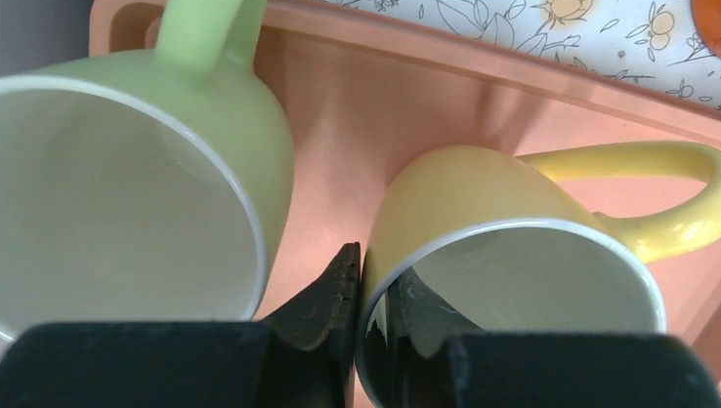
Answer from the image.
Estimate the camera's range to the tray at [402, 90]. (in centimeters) 18.7 cm
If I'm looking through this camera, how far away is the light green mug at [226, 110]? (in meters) 0.106 m
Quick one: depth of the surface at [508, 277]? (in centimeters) 16.5 cm
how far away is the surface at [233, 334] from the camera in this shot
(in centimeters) 3.5 cm
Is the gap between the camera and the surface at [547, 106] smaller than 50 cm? yes
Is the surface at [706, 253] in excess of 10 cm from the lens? yes
